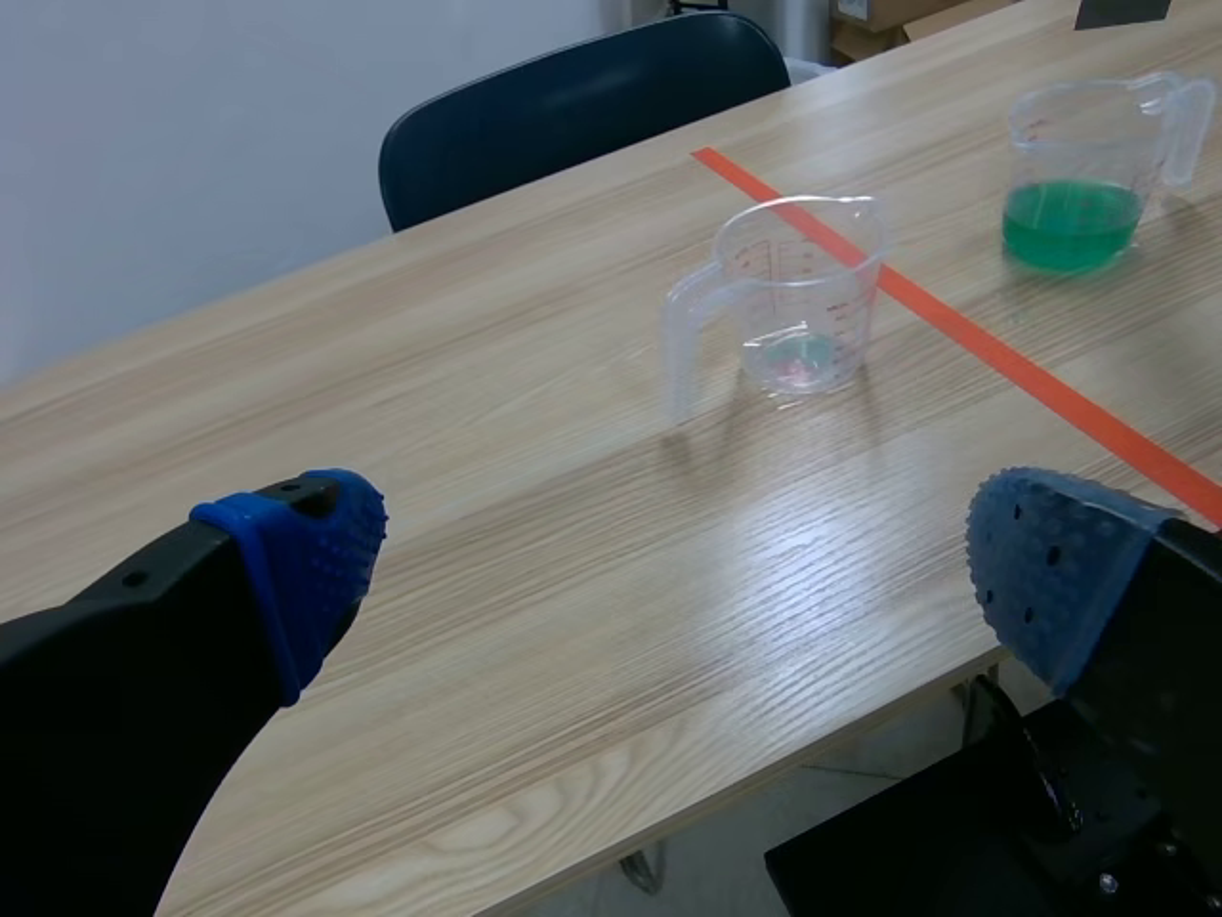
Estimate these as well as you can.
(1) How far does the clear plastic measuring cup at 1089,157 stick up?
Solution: 8.2 centimetres
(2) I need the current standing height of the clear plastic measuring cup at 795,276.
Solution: 8.4 centimetres
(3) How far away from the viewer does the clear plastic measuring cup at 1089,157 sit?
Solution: 41.9 centimetres
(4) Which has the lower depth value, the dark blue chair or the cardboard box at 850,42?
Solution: the dark blue chair
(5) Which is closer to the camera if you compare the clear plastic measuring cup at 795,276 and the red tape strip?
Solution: the red tape strip
